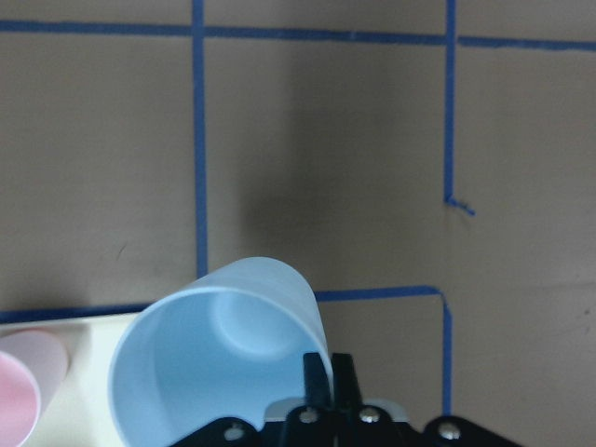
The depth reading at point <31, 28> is 36.3 centimetres.
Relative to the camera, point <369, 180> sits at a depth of 41.6 centimetres.
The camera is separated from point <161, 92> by 38.2 centimetres.
